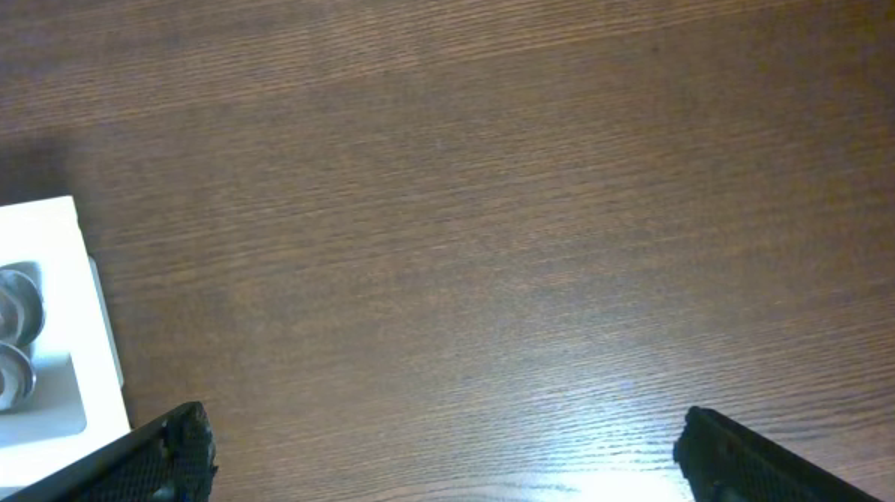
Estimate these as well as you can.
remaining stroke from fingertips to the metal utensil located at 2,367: 5in
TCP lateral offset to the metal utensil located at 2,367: left by 9in
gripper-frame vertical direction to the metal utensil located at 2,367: down
